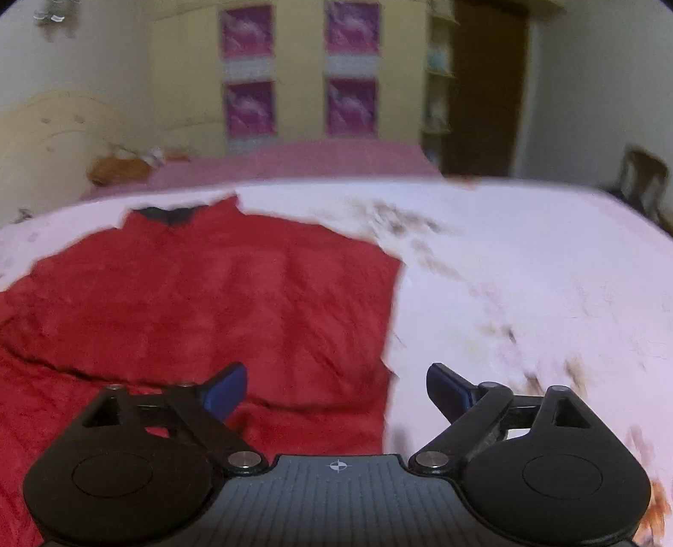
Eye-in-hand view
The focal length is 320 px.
I want to know how far the white floral bedsheet at (530, 268) is from the red quilted puffer jacket at (218, 294). Measure in centimeters. Roughly is fine.
=> around 33 centimeters
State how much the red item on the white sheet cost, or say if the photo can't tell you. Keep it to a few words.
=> Can't tell from the photo
Along the viewing direction, how far away is the red quilted puffer jacket at (218, 294)? Measure in centimeters. Roughly is fine.
=> around 25 centimeters
Of the white floral bedsheet at (530, 268) and the spot at (354, 391), is the latter farther from the camera? (Y/N)
=> N
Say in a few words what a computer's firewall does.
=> Filters network traffic
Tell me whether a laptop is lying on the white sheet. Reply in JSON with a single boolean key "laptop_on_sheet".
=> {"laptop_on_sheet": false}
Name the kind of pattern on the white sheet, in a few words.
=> Scattered floral print
Please tell me whether the spot at (145, 166) or the spot at (154, 297) is farther from the camera.
=> the spot at (145, 166)
